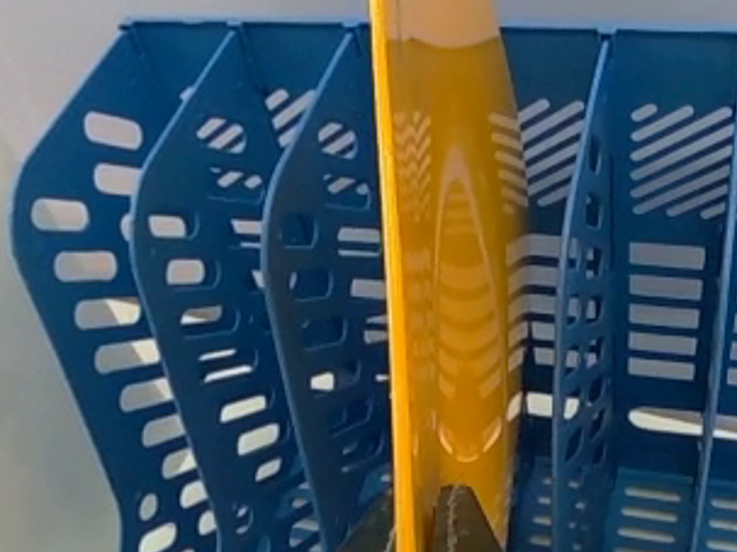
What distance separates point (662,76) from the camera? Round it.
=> About 37 cm.
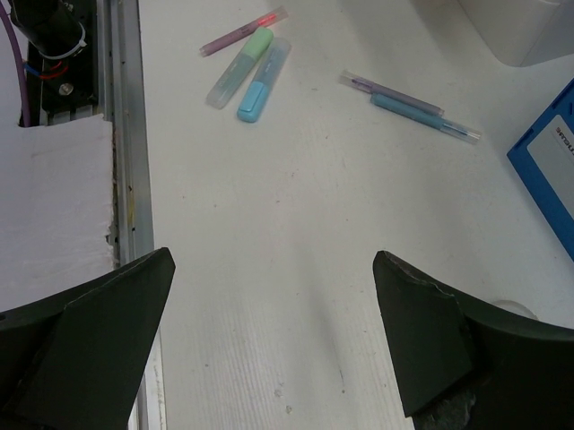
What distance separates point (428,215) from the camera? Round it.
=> About 34 cm.
